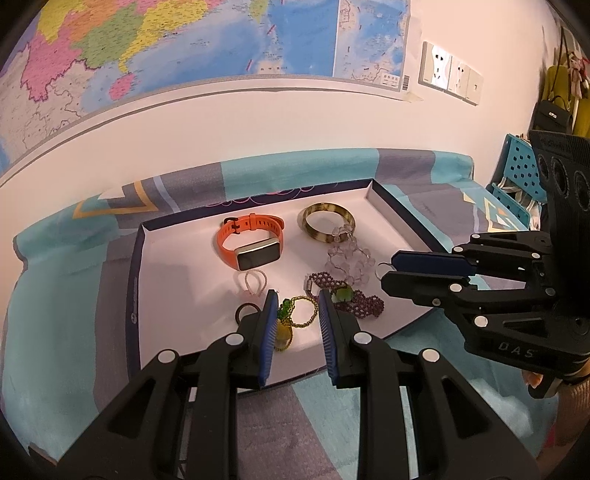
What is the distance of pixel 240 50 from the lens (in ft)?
0.64

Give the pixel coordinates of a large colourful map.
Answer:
(184, 48)

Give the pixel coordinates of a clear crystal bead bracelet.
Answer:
[349,255]

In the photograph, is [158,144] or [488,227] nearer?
[158,144]

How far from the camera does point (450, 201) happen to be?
0.33 m

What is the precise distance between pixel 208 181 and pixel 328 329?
0.824 ft

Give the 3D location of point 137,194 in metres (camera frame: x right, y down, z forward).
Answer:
(-0.209, -0.057, 0.241)

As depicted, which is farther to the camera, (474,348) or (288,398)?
(288,398)

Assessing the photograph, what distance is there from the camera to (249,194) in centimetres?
30.7

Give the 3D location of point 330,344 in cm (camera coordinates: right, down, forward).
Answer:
(1.3, 4.1, 7.9)

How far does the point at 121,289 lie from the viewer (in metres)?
0.17

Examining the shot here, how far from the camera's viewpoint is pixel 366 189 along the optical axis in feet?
0.99

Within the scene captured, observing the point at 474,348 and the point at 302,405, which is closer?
the point at 474,348

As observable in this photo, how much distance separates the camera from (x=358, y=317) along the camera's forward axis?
7.10 inches

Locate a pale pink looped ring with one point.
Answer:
[253,283]

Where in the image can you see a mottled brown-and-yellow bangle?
(326, 222)

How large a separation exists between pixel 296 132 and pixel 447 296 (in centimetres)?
27.9

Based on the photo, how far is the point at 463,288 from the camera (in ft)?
0.31

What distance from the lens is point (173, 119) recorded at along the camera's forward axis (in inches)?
8.71

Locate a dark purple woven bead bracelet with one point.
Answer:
(354, 299)

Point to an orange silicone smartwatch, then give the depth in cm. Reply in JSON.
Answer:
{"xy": [253, 244], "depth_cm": 19.9}

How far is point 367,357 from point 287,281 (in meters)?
0.14

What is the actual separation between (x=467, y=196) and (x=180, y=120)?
1.672ft
